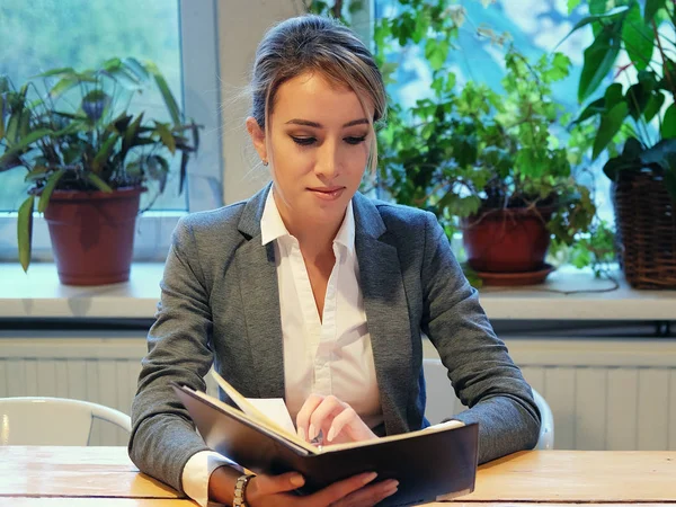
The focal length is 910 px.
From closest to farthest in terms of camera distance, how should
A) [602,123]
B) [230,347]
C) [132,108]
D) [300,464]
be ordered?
[300,464]
[230,347]
[602,123]
[132,108]

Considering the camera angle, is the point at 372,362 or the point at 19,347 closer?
the point at 372,362

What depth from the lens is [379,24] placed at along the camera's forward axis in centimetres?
239

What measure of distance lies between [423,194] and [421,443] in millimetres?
1382

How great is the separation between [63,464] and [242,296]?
0.38 meters

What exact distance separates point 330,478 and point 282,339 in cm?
49

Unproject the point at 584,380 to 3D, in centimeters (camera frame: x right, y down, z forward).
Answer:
(60, 31, 222)

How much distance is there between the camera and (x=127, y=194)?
234cm

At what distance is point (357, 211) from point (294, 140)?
0.84 feet

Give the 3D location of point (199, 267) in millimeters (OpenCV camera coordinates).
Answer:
(-230, 23, 1521)

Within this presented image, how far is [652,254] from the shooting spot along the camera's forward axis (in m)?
2.26

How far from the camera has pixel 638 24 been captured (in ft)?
7.30

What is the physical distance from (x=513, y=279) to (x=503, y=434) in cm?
107

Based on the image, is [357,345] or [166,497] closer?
[166,497]

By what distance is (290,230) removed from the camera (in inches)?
62.3

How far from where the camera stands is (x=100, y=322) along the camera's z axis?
2461 millimetres

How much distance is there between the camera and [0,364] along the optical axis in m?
2.32

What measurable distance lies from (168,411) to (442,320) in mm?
490

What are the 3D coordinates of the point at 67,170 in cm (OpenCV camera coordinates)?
(-68, -21, 230)

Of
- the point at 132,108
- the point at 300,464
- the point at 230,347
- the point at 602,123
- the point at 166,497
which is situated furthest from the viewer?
the point at 132,108

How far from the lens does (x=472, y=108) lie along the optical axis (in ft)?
7.61

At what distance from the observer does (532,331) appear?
239 cm

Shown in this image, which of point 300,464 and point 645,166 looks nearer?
point 300,464
